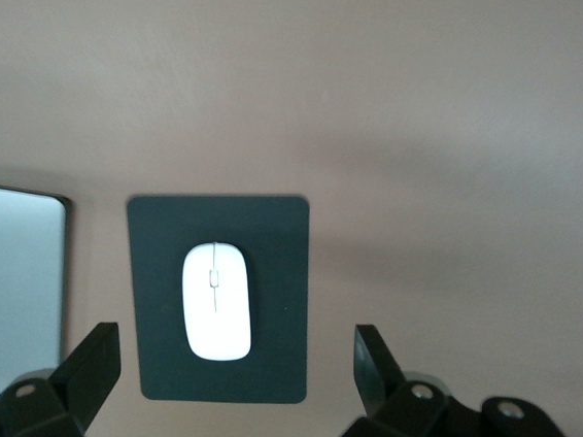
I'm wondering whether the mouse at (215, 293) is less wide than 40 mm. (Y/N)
N.
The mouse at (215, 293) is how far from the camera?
349 mm.
